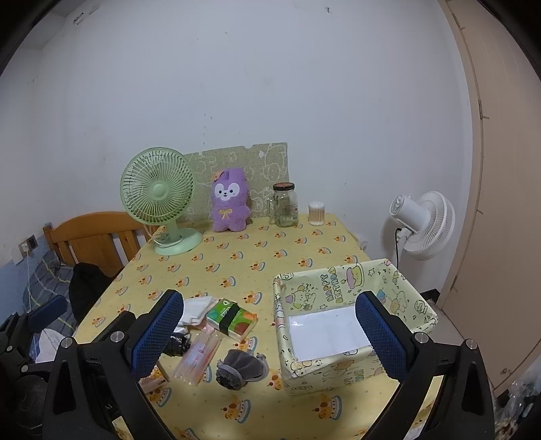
- the point at (136, 289) depth from viewpoint (centimeters): 43.6
- the point at (110, 182) depth from viewpoint (centimeters): 71.2
- the point at (327, 237) depth from viewpoint (centimeters): 61.2
- the point at (159, 77) depth from viewpoint (centimeters): 55.6
- the point at (268, 331) depth from viewpoint (centimeters): 32.4
- the point at (265, 261) depth from viewpoint (centimeters): 52.8
- distance camera to the point at (376, 101) (centimeters): 62.8
